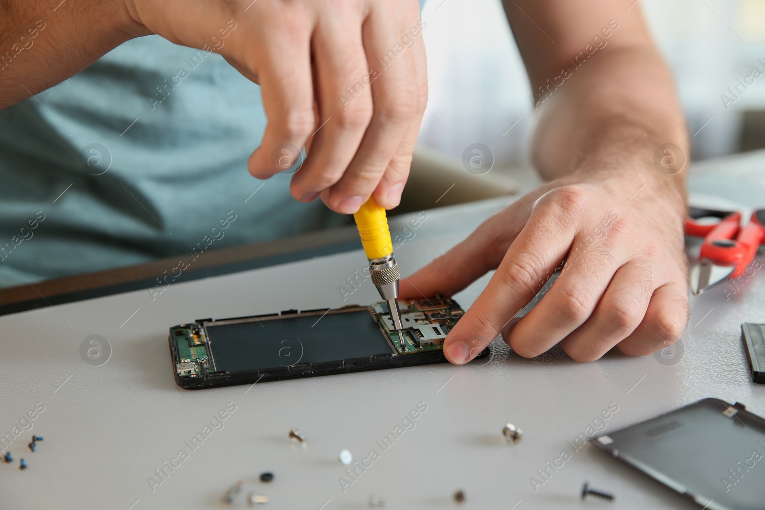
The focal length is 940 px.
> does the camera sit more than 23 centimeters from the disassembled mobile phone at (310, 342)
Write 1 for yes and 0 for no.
1
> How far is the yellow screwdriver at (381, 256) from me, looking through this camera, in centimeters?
It's about 39.1 centimeters away.
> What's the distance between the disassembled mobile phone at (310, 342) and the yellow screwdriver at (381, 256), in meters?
It comes to 0.048 meters.
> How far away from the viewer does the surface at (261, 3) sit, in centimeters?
Its depth is about 33.3 centimeters.
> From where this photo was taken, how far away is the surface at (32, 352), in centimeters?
Close to 40.7 centimeters.
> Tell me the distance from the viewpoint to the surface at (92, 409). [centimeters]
36.0 centimeters or so.
